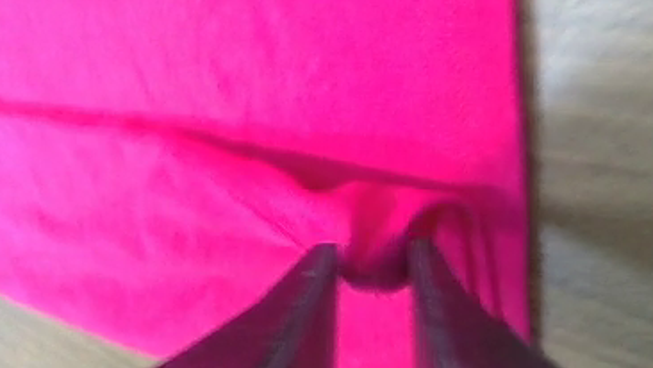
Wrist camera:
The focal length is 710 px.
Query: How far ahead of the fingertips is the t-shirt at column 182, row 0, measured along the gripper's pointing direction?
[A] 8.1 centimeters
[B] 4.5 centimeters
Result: A
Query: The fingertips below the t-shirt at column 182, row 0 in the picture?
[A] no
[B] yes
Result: B
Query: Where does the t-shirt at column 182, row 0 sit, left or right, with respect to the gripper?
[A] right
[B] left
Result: B
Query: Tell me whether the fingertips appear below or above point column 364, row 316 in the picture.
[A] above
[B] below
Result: A
